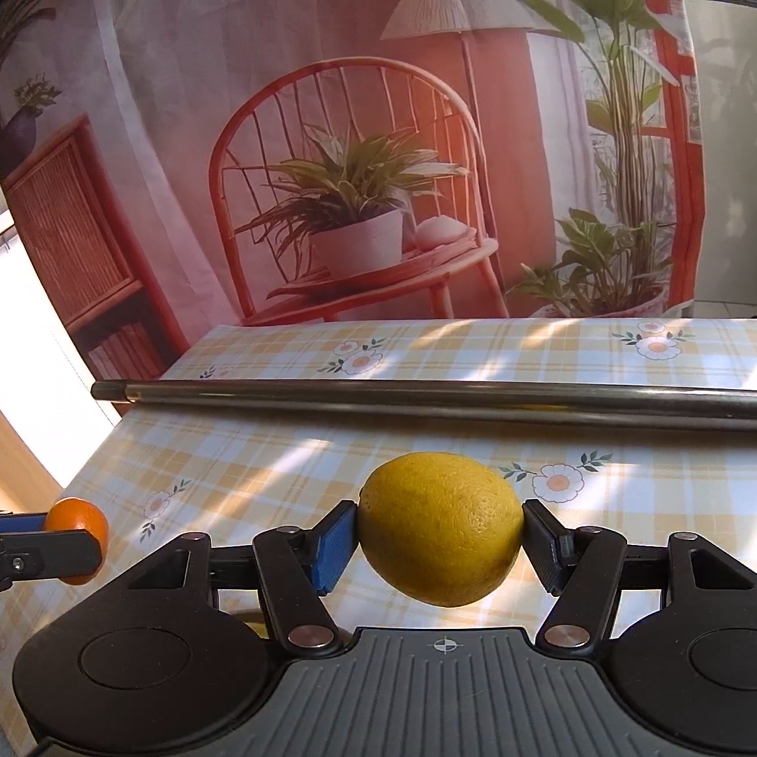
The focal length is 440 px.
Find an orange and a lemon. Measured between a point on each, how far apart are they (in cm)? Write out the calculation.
Orange: pixel (76, 518), depth ≈ 13.0 cm
Lemon: pixel (439, 526), depth ≈ 11.5 cm
Difference across the image ≈ 15.4 cm
Depth difference = 13.0 − 11.5 = 1.5 cm
Total distance = √(difference across the image² + depth difference²) = √(15.4² + 1.5²) = 15.5 cm
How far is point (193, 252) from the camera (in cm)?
54.8
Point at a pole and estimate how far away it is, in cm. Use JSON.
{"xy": [517, 399], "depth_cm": 28.5}
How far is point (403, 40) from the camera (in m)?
0.446
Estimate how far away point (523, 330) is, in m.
0.401
